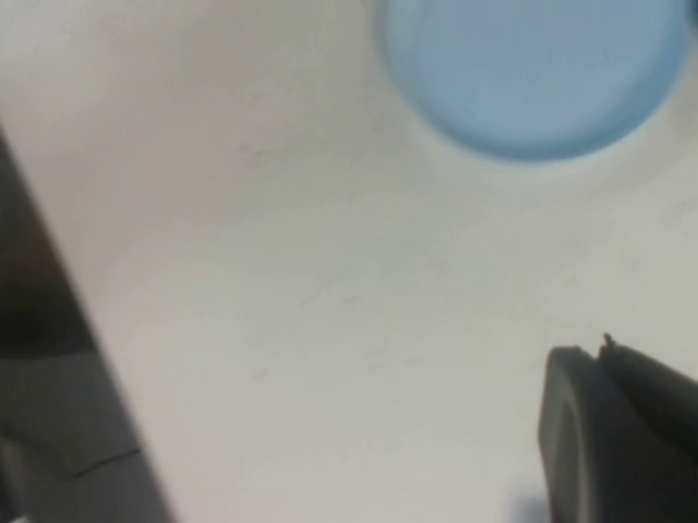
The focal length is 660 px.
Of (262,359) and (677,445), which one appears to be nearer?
(677,445)

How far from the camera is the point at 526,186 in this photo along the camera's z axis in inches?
17.50

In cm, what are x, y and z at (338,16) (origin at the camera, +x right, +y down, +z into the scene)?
(-0.1, -18.7, 49.0)

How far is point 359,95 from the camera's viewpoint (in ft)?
1.547

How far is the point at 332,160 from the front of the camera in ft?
1.500

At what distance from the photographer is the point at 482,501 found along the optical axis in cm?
38.2

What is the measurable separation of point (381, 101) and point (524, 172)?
11.2 centimetres

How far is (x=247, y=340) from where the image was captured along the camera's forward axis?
413 millimetres

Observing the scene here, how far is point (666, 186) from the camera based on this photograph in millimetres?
445

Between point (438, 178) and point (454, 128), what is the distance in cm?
3.5

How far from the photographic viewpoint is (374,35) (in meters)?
0.478

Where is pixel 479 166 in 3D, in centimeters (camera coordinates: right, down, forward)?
(9.5, -7.0, 45.0)

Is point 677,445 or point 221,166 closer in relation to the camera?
point 677,445

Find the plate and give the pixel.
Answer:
(534, 65)

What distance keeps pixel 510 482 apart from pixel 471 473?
0.023 m

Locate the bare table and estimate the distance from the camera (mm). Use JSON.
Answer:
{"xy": [328, 283], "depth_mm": 427}

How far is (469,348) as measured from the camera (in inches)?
16.20

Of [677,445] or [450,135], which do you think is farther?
[450,135]

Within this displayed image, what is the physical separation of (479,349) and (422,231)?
87mm
